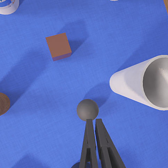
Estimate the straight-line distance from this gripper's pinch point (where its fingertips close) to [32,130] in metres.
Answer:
0.147

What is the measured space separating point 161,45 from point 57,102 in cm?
25.5

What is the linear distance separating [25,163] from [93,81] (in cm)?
19.4

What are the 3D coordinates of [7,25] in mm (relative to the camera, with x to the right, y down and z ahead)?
(-132, -101, 203)

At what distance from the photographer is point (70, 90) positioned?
225 mm

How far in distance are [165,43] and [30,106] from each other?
31.1 centimetres

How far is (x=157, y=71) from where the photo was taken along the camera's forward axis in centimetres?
17.5

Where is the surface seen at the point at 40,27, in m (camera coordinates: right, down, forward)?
(-0.079, -0.103, 0.213)

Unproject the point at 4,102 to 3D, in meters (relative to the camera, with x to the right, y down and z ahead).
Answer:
(-0.126, 0.028, 0.185)

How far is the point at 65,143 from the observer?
224 mm

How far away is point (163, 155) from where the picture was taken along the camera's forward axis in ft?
0.877

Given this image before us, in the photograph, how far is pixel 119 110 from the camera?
24.5cm

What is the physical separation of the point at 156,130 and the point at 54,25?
0.306 meters

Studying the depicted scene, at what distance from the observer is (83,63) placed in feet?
0.752

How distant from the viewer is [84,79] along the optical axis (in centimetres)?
23.0

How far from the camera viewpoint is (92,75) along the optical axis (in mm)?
233

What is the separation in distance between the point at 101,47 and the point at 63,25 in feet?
0.277

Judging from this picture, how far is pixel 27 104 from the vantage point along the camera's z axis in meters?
0.210

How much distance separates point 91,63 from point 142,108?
0.482 ft
